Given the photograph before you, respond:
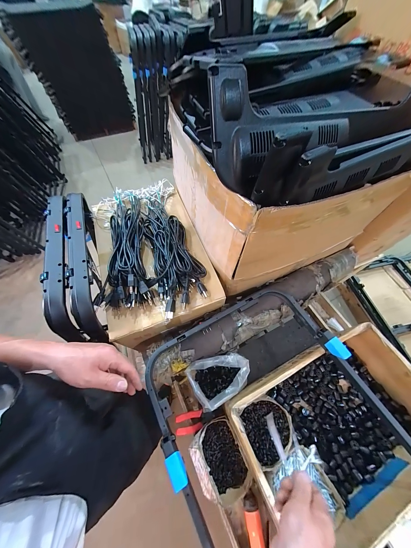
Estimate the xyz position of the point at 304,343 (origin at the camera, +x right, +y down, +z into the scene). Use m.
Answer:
(0.390, 0.273, 0.730)

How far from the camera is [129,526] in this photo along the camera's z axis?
4.090 feet

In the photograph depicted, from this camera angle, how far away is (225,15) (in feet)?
1.472

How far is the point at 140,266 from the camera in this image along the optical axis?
0.565 m

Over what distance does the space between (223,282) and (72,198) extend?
21.62 inches

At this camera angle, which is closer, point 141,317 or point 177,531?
point 141,317

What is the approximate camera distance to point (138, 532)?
121.5 cm

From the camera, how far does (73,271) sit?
1.505 feet

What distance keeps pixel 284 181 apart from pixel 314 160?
4.7 centimetres

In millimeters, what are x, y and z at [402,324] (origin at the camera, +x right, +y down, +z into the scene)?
(1375, 351, 1300)

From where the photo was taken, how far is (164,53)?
1679 millimetres

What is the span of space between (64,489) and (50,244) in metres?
0.512

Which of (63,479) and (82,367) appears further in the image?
(82,367)

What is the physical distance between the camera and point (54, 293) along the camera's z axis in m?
0.451

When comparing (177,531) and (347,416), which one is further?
(177,531)

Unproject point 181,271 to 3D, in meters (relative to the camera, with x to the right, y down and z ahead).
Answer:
(-0.071, -0.007, 0.557)

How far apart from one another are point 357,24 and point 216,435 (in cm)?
124.4

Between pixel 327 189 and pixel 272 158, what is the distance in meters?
0.148

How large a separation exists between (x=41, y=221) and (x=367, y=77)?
8.481 feet

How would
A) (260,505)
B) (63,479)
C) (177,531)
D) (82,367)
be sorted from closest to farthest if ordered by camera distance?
(63,479)
(82,367)
(260,505)
(177,531)

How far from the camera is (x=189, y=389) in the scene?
27.12 inches

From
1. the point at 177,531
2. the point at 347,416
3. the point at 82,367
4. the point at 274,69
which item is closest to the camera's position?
the point at 82,367

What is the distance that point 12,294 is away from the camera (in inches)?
61.66
